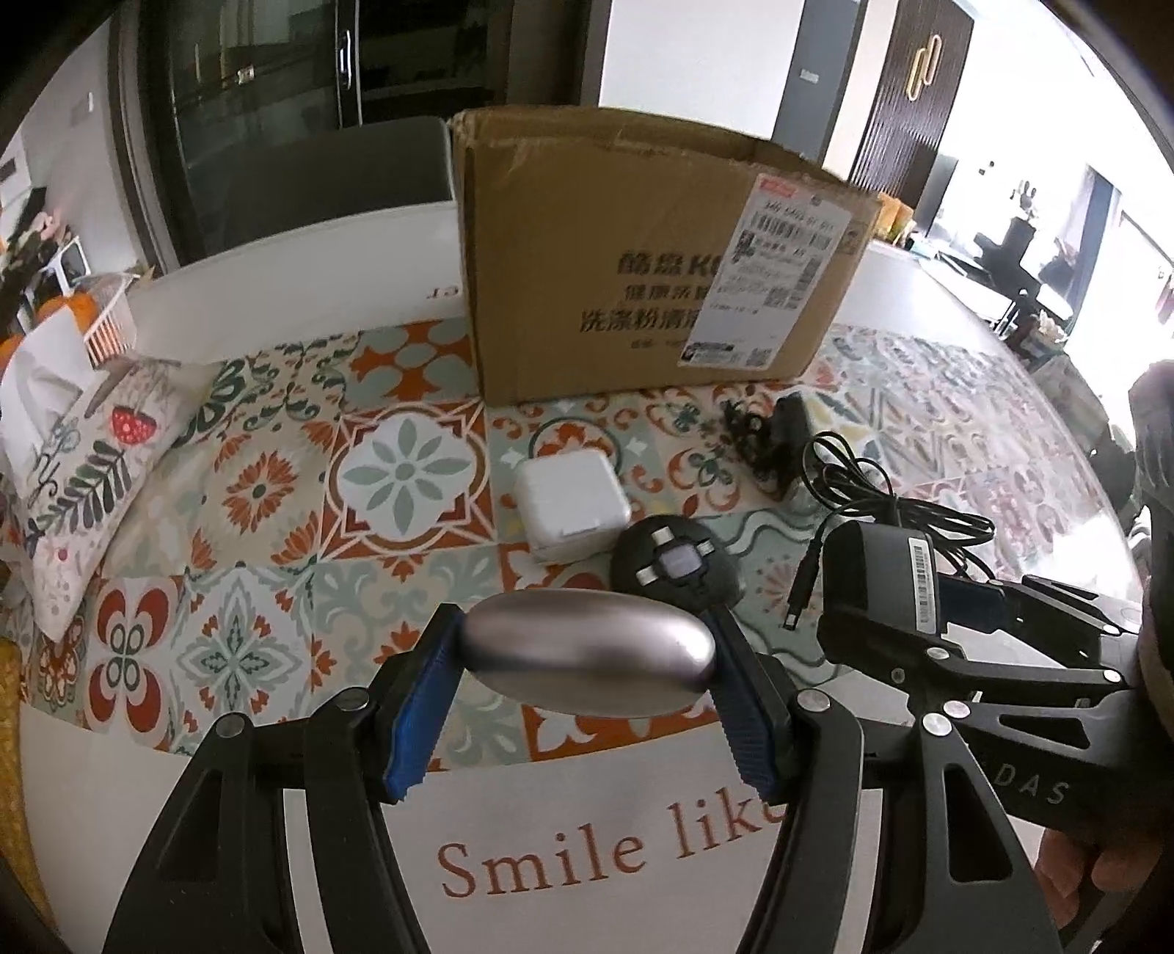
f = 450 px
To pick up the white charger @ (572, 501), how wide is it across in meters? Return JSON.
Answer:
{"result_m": 0.046}
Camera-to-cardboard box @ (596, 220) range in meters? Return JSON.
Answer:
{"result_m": 0.170}
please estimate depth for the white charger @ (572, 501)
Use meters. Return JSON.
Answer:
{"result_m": 0.195}
